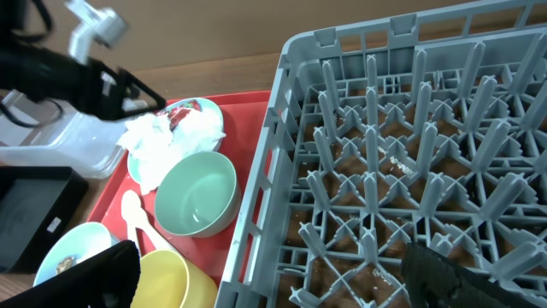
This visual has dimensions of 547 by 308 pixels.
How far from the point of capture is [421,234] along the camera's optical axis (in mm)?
275

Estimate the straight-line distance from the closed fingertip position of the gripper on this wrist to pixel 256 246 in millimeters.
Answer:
185

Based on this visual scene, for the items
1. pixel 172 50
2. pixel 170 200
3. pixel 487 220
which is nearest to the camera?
pixel 487 220

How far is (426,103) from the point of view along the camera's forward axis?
300 mm

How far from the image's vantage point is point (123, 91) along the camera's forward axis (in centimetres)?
33.2

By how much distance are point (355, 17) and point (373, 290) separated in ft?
1.315

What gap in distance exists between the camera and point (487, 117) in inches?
12.59

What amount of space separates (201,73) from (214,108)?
163 millimetres

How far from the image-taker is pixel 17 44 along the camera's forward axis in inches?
11.42

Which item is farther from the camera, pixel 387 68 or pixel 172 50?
pixel 172 50

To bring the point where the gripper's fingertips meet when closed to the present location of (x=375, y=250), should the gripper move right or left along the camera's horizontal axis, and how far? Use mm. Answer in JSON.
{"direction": "right", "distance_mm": 92}

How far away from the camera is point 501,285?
0.233 metres

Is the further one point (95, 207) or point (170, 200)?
point (95, 207)

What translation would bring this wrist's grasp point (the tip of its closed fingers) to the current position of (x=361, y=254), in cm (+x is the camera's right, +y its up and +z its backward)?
(9.2, -6.8, -18.6)

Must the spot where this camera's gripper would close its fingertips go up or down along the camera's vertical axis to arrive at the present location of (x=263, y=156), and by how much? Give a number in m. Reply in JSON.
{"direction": "up", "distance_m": 0.032}

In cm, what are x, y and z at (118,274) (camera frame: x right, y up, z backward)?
(-4.6, -3.6, -8.2)

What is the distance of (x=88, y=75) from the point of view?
0.315 m

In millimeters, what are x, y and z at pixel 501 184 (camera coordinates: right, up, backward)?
(186, -25, -222)

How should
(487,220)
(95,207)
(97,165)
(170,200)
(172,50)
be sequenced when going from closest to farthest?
1. (487,220)
2. (170,200)
3. (95,207)
4. (97,165)
5. (172,50)

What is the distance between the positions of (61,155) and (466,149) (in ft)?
1.940

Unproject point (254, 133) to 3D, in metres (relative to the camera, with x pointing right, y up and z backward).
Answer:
(-0.026, 0.031, -0.440)

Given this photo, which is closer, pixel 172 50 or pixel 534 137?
pixel 534 137

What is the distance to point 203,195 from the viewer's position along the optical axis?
1.320ft

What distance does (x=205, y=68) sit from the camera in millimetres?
603

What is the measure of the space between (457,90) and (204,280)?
1.199 feet

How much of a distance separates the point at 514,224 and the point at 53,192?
70.3 centimetres

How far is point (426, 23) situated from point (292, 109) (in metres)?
0.192
